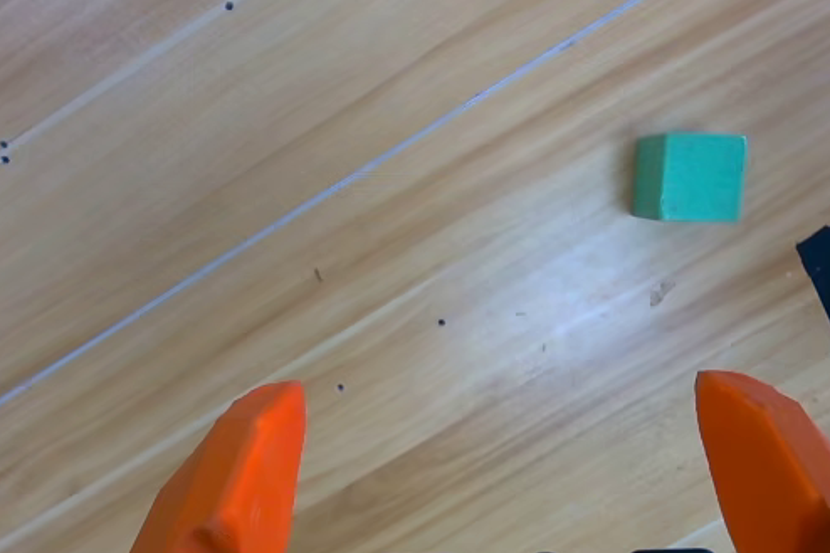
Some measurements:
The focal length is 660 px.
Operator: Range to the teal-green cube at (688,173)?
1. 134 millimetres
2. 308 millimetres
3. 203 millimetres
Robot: 2
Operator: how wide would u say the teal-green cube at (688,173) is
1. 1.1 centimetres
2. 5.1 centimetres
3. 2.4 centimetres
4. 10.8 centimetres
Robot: 2
